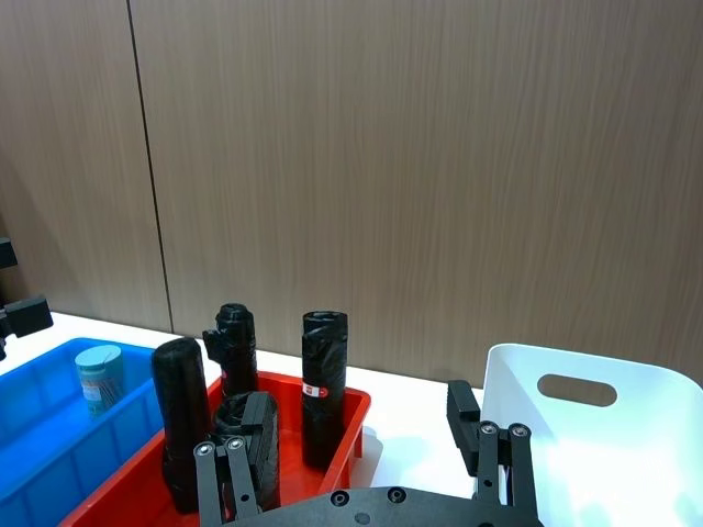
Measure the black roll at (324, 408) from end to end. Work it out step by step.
Actual span ≈ 16.2 cm
Edge pixels: (324, 312), (324, 468)
Span in pixels = 468 - 312 = 156 px
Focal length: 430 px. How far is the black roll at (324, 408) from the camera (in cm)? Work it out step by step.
Depth = focal length × actual span / span in pixels = 430 × 16.2 / 156 = 44.7 cm
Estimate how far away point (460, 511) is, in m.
0.10
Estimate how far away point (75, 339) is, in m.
0.56
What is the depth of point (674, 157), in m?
0.45
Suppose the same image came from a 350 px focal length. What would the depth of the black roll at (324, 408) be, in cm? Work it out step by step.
Depth = focal length × actual span / span in pixels = 350 × 16.2 / 156 = 36.3 cm
